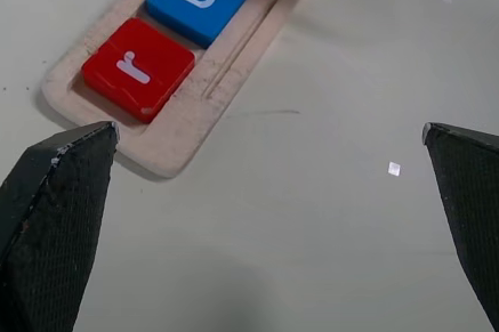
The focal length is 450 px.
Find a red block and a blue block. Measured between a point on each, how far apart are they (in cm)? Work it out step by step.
Red block: at (141, 66), depth ≈ 16.3 cm
Blue block: at (196, 0), depth ≈ 18.0 cm
Offset in the image plane ≈ 3.4 cm
Depth offset = 18.0 - 16.3 = 1.7 cm
Distance = sqrt(offset in the image plane^2 + depth offset^2) = sqrt(3.4^2 + 1.7^2) = 3.8 cm
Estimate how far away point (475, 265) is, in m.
0.083
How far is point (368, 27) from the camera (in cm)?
19.5
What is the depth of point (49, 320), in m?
0.068
